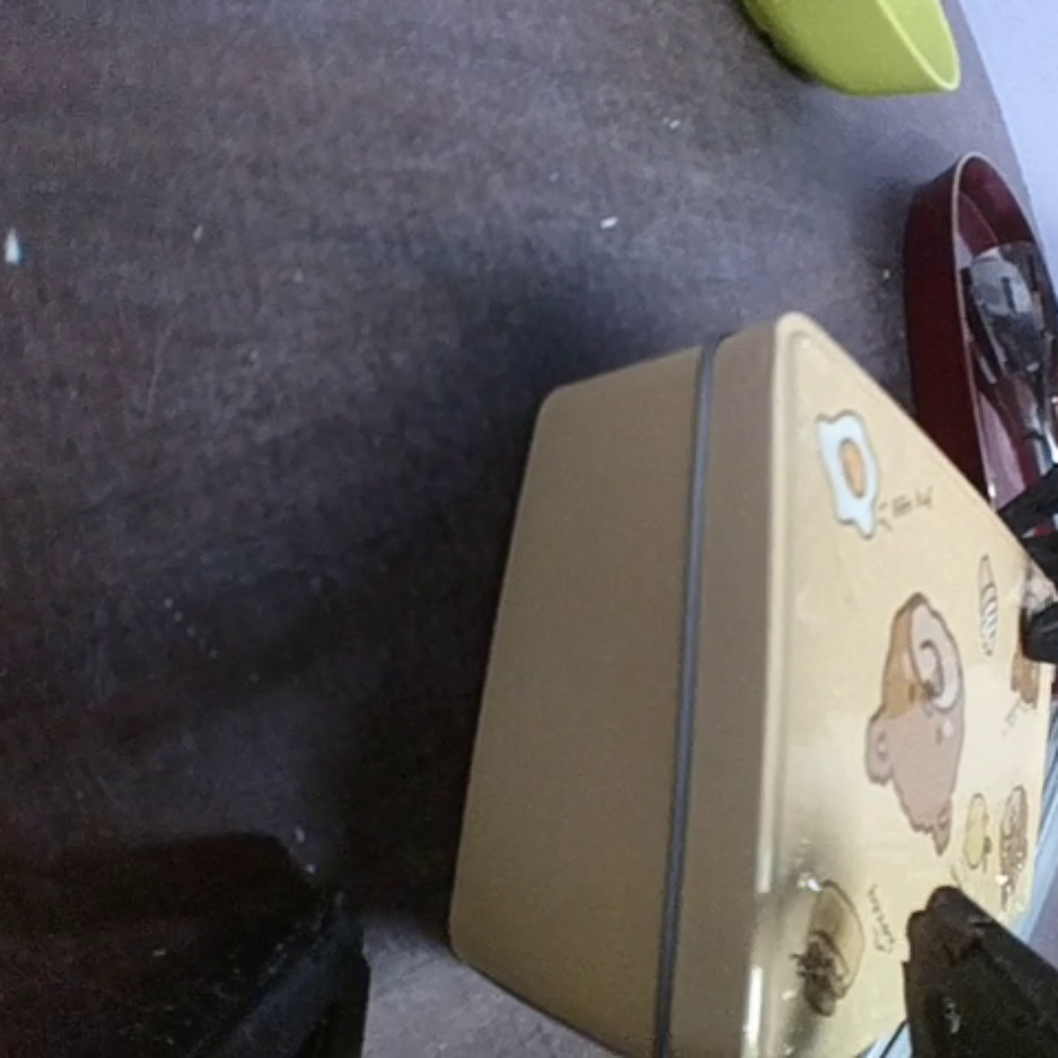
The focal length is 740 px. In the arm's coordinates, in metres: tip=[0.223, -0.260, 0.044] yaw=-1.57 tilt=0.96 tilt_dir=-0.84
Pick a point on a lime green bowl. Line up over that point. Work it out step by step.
Lime green bowl: pixel (862, 45)
Where the gripper would land: (638, 936)
Error right in the picture ≈ 0.098 m
Error up in the picture ≈ 0.229 m
Picture right, in the arm's axes = (cos(yaw), sin(yaw)) = (cos(-1.57), sin(-1.57)) = (0.001, -1.000)
Picture up, in the arm's axes = (-sin(yaw), cos(yaw)) = (1.000, 0.001)
Move = error right × picture right + error up × picture up = 0.098 × (0.001, -1.000) + 0.229 × (1.000, 0.001) = (0.229, -0.098) m
Goal = tip + move = (0.223, -0.260) + (0.229, -0.098) = (0.452, -0.358) m
Distance to move = √(0.229² + (-0.098)²) = 0.249 m
Lined up before moving (within 0.02 m)? 0.249 ≥ 0.02, so no
